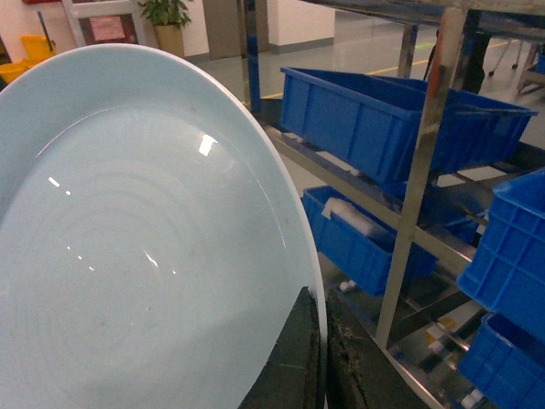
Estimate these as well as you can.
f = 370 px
<question>The point at (54,368) is how far from the camera in centimeters? Round it. Answer in a sentence.</question>
<answer>The photo places the point at (54,368) at a depth of 14 centimetres.</answer>
<question>Give me the direct distance from the point at (214,182) to the point at (309,118). Report lengths in centimeters. Round it. Answer in a sentence.</question>
<answer>Between the point at (214,182) and the point at (309,118), the distance is 93 centimetres.</answer>
<question>For the point at (321,139) and the point at (158,228), whose distance to the camera is larger? Answer in a sentence.</question>
<answer>Of the point at (321,139) and the point at (158,228), the more remote from the camera is the point at (321,139).</answer>
<question>If you stretched a string from the point at (46,292) straight to the point at (321,139), how long would it be in centimeters? Round it. Answer in a sentence.</question>
<answer>Going straight from the point at (46,292) to the point at (321,139) covers 89 centimetres.</answer>
<question>The point at (214,182) is how far from the camera in centimeters? Round it. Answer in a sentence.</question>
<answer>In this image, the depth of the point at (214,182) is roughly 12 centimetres.</answer>
<question>At what distance from the camera does the point at (46,292) appear in centimeters? Round it. Answer in a sentence.</question>
<answer>In this image, the depth of the point at (46,292) is roughly 14 centimetres.</answer>
